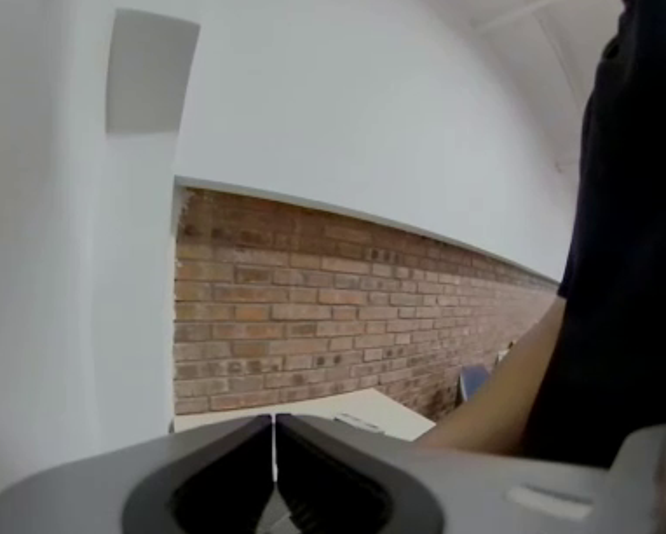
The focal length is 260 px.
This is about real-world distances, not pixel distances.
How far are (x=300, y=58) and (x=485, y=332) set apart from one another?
1857 millimetres

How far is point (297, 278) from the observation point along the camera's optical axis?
33.34 inches

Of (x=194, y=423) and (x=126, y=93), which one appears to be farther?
(x=194, y=423)

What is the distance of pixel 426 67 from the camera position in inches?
41.61

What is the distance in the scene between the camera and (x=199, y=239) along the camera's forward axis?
0.659 meters

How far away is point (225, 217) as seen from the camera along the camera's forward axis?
703 mm

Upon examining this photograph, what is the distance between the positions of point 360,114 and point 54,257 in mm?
873

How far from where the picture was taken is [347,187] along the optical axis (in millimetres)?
777

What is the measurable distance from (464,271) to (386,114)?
98.2 centimetres

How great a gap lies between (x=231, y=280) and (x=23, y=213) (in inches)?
22.94

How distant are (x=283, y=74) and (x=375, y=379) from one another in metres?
1.147

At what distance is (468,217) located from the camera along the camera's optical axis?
1.218 m

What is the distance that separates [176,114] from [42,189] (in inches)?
12.56

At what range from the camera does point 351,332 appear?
3.259 ft

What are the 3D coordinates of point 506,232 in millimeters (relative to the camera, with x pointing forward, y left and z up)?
(1536, -1048, 214)

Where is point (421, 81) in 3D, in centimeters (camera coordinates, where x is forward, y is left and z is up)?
(102.3, -40.0, 77.5)

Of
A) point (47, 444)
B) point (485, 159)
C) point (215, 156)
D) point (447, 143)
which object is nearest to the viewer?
point (47, 444)

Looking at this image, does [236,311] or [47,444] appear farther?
[236,311]

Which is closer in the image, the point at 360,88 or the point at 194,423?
the point at 194,423

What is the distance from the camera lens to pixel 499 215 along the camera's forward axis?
1.463 metres

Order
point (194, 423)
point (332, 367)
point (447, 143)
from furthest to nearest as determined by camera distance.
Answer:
point (447, 143) → point (332, 367) → point (194, 423)

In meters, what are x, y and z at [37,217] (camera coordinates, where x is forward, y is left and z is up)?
(0.168, 0.303, 0.064)

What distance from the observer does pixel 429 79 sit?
106.5 cm
